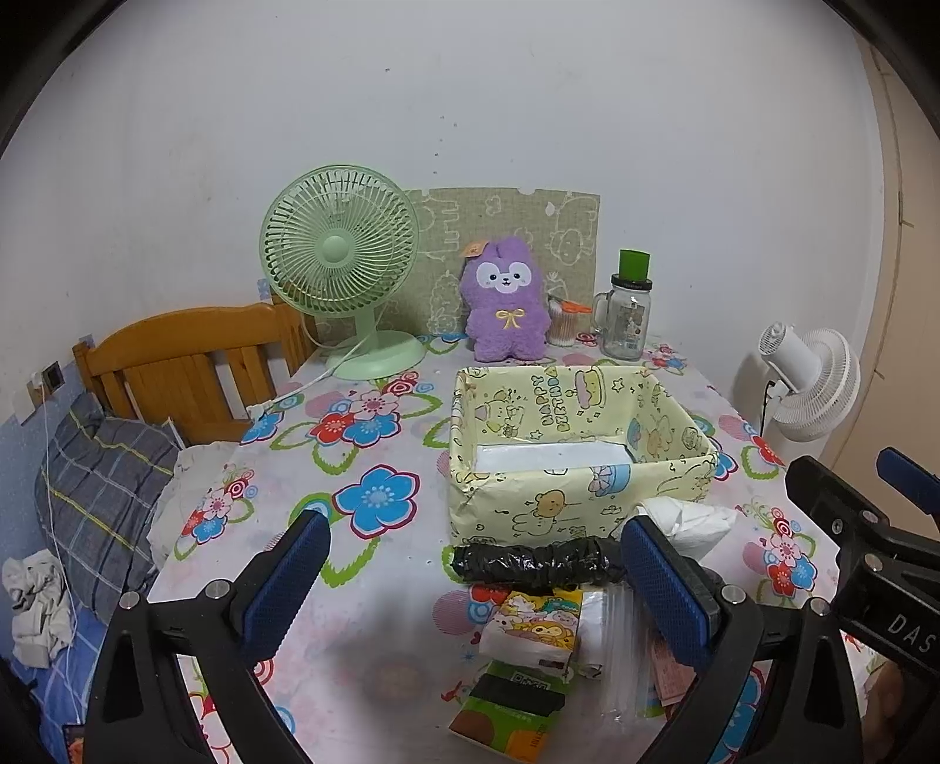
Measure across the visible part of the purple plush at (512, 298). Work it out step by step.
Real size ≈ 13.9 cm
Endpoints: (465, 306), (546, 294)
Size in the image = √((546 - 465)² + (306 - 294)²) = 82 px
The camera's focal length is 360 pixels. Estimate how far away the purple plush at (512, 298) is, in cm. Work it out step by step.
Depth = focal length · real size / size in the image = 360 · 13.9 / 82 = 61.0 cm
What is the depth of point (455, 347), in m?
0.64
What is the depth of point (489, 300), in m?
0.56
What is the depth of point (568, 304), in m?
0.60
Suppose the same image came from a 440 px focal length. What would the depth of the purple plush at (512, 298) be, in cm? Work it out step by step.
Depth = focal length · real size / size in the image = 440 · 13.9 / 82 = 74.6 cm
